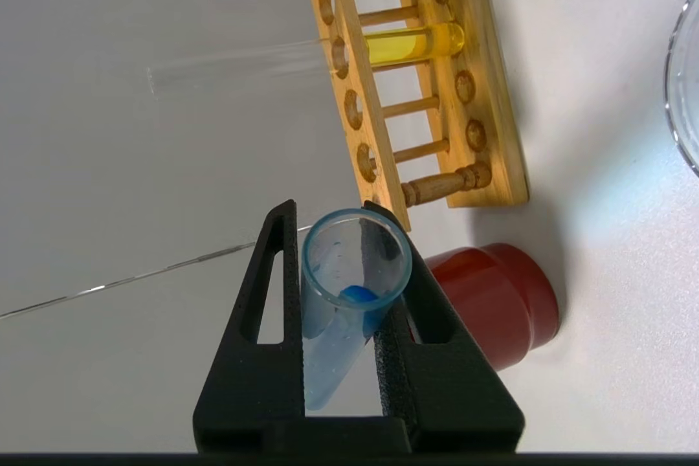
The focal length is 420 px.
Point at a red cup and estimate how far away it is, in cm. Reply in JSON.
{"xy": [492, 280], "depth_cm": 23.7}
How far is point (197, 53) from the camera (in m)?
0.400
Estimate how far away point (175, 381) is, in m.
0.412
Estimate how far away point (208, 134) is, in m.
0.407
